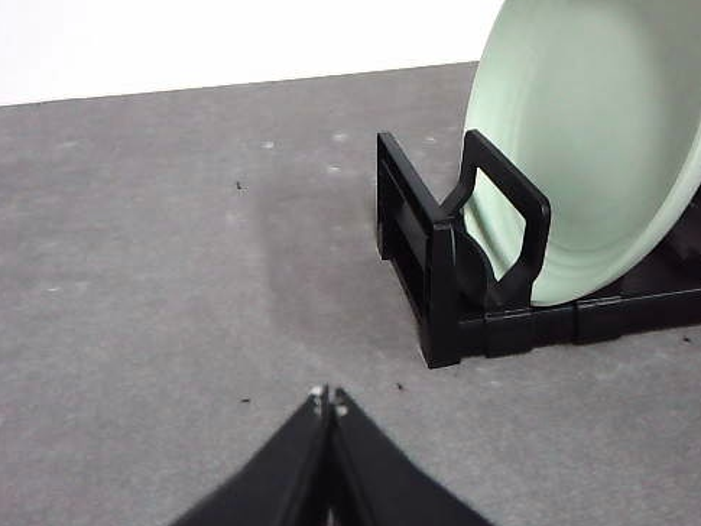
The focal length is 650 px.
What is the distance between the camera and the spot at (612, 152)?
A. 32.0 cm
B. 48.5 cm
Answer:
A. 32.0 cm
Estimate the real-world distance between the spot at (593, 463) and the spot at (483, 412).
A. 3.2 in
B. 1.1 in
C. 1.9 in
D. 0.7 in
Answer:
C. 1.9 in
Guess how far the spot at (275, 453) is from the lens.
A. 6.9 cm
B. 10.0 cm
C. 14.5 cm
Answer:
B. 10.0 cm
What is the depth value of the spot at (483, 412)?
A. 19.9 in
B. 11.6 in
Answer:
B. 11.6 in
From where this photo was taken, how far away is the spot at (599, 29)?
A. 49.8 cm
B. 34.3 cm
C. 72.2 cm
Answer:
B. 34.3 cm
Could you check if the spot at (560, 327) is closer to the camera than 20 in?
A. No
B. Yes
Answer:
B. Yes
